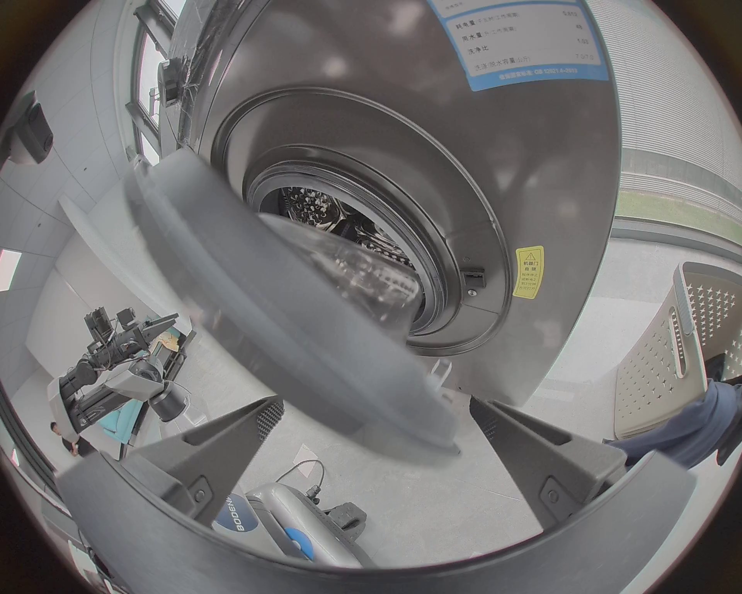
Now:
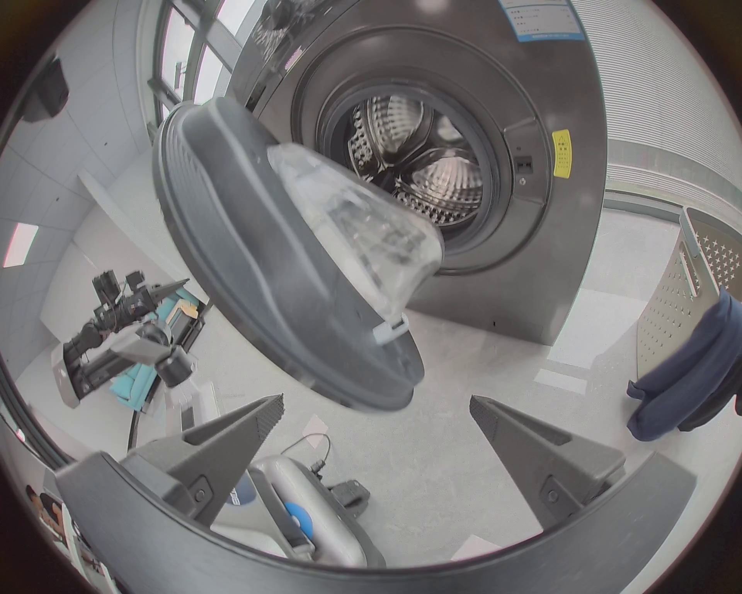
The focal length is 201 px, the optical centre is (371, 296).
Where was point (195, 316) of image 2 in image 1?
[175, 349]
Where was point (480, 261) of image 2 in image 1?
[435, 346]
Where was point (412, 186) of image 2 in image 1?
[374, 236]
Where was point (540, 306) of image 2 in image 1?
[504, 384]
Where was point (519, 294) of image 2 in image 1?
[480, 374]
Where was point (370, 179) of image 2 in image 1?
[328, 232]
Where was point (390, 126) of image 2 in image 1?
hidden
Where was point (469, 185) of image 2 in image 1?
hidden
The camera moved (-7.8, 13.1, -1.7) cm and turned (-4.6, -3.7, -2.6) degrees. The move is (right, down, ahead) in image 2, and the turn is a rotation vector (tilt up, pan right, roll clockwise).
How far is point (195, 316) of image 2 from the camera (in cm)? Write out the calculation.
Same point in image 1: (175, 349)
Lens distortion: too large to triangulate
Estimated depth ≈ 186.7 cm
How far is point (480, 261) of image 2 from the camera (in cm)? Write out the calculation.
Same point in image 1: (435, 346)
Lens distortion: too large to triangulate
Estimated depth ≈ 34.7 cm
